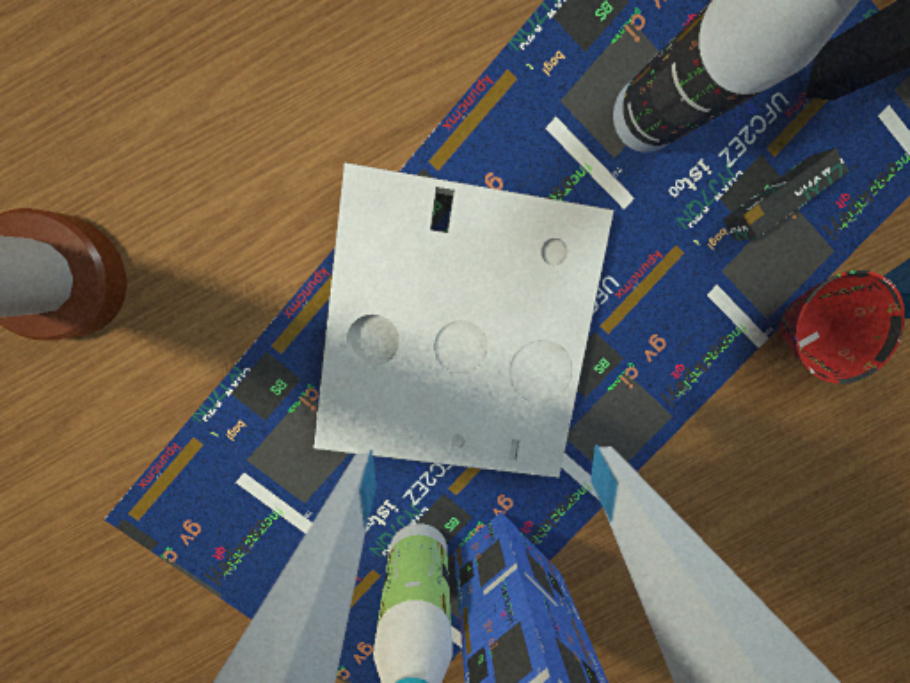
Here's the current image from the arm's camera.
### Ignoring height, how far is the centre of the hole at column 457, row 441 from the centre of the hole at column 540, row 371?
around 3.3 in

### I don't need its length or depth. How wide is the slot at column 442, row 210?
around 0.5 in

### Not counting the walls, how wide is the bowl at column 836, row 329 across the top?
around 3.1 in

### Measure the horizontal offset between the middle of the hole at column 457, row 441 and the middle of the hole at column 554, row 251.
around 6.2 in

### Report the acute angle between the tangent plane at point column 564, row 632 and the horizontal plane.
around 90°

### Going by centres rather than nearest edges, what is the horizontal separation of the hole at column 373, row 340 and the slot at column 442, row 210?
around 4.1 in

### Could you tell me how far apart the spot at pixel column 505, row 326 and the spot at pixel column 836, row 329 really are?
around 10.8 in

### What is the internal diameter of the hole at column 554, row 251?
around 0.8 in

